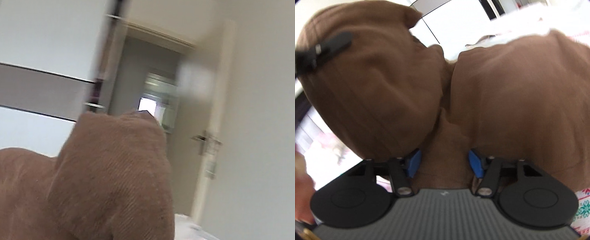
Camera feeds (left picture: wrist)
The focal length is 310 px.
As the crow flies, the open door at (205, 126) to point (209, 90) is 1.0 ft.
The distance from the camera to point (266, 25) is 6.4 ft.
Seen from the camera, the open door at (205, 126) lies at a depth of 7.4 ft.
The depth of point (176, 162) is 8.5 ft.
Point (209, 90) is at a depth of 7.7 ft.
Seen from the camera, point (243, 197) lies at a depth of 5.9 ft.
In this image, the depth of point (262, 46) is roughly 6.4 ft.
